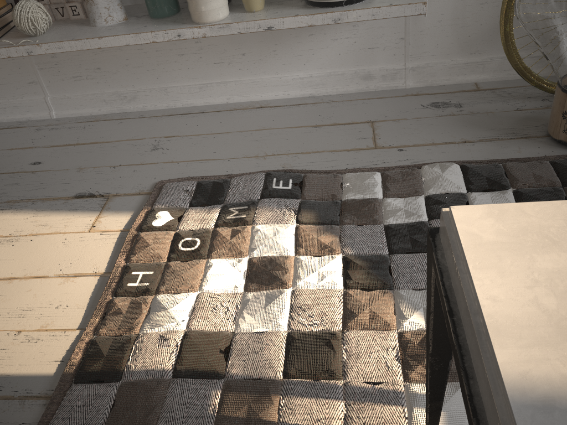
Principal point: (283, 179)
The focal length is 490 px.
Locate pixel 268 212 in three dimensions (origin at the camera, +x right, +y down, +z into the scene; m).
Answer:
(-0.04, 0.09, 1.26)

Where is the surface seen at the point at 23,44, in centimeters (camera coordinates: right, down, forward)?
(-78, -41, 148)

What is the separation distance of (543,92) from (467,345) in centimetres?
146

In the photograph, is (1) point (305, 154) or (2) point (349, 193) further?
(1) point (305, 154)

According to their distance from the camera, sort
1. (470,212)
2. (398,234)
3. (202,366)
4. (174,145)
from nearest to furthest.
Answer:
(470,212)
(202,366)
(398,234)
(174,145)

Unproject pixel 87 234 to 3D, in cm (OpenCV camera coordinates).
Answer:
(-53, 15, 133)

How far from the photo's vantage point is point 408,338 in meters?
0.92

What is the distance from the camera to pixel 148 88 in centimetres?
186

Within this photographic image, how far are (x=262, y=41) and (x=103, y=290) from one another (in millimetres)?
1001

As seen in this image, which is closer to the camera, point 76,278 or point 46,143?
point 76,278

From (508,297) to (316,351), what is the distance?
0.60 m

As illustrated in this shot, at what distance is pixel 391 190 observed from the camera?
4.21ft

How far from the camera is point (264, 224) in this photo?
123cm

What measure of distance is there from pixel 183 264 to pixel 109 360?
0.88 ft

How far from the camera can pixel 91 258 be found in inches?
49.2

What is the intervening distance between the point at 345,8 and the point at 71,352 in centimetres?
109

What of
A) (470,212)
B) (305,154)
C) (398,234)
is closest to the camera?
(470,212)

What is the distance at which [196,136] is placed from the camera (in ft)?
5.52

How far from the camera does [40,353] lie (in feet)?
3.38

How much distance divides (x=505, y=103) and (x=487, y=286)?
1.36 m

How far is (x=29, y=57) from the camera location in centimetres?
182

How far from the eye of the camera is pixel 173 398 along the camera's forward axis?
88 centimetres

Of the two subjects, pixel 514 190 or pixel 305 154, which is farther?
pixel 305 154
